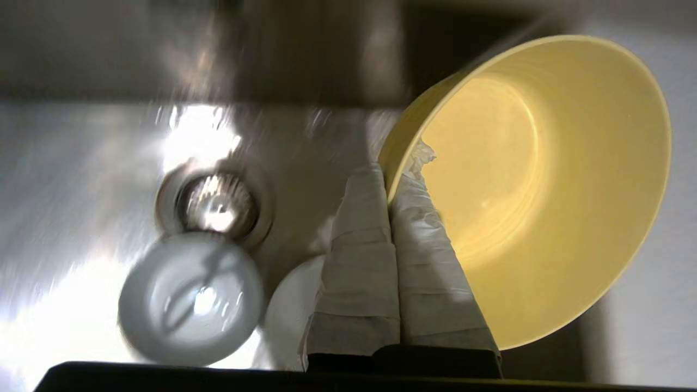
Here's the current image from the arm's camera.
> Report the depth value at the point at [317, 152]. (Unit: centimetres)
about 40.4 centimeters
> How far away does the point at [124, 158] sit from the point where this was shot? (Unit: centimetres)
about 34.3 centimeters
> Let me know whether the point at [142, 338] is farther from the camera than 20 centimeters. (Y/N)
Y
